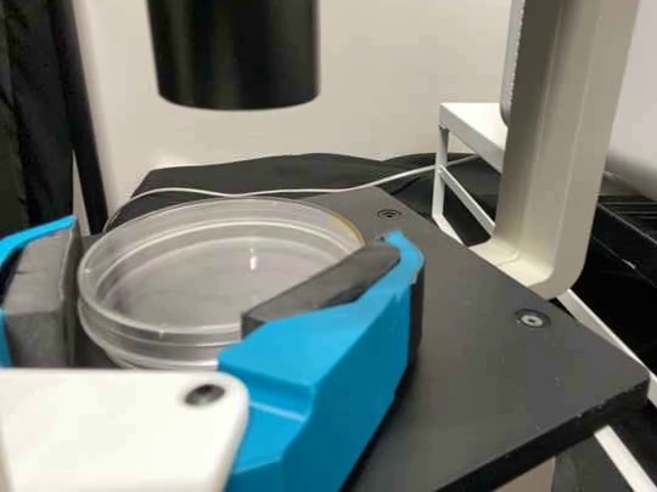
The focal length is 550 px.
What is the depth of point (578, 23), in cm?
20.7
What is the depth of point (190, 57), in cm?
13.2
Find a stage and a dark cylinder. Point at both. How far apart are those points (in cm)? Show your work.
Stage: at (487, 360), depth ≈ 16.9 cm
Dark cylinder: at (232, 7), depth ≈ 12.8 cm
Gap across the image ≈ 11.6 cm
Depth gap = 16.9 - 12.8 = 4.1 cm
Total distance = √(gap across the image² + depth gap²) = √(11.6² + 4.1²) = 12.3 cm
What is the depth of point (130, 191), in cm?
76.1
